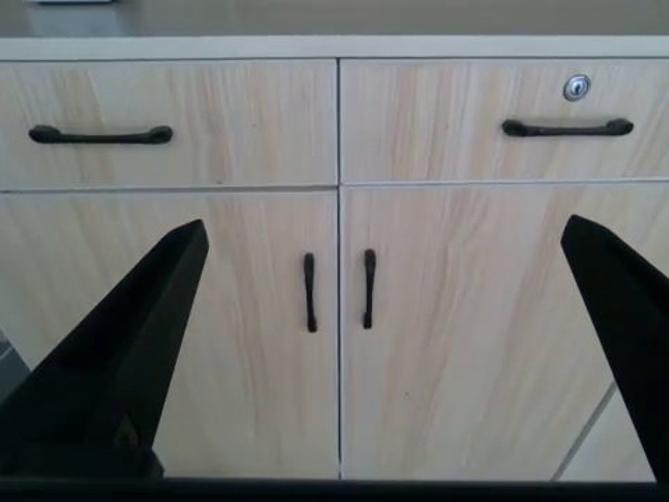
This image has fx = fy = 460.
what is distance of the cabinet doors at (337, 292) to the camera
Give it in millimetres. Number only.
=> 609
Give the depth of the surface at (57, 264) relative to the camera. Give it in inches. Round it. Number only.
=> 22
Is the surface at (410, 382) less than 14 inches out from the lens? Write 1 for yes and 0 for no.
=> 0
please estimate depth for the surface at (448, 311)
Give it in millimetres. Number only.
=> 648
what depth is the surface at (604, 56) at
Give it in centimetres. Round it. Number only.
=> 41
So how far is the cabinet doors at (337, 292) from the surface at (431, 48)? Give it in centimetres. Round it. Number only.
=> 32
